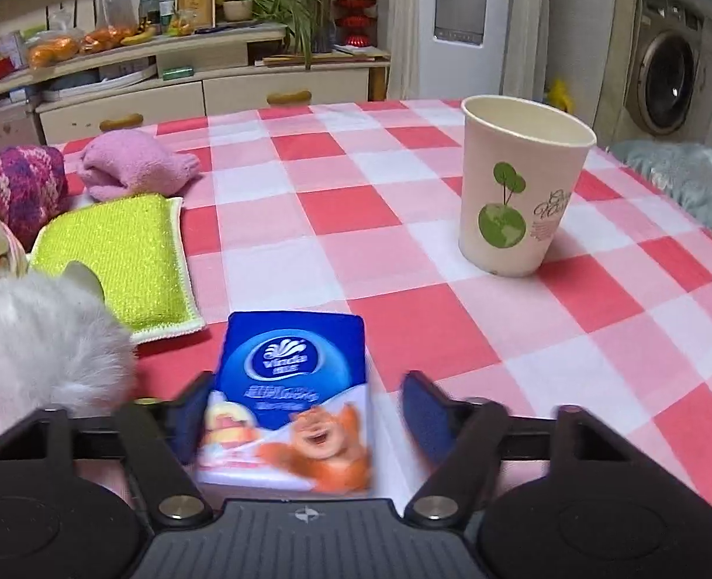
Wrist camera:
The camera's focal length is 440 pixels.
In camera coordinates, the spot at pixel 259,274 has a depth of 22 cm.
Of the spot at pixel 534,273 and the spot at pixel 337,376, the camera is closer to the spot at pixel 337,376.
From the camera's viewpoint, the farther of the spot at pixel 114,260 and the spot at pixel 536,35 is the spot at pixel 536,35.
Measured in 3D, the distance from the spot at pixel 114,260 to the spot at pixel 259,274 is 7 cm.
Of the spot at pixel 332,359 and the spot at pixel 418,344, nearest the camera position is the spot at pixel 332,359.
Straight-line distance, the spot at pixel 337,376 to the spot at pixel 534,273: 15 cm.
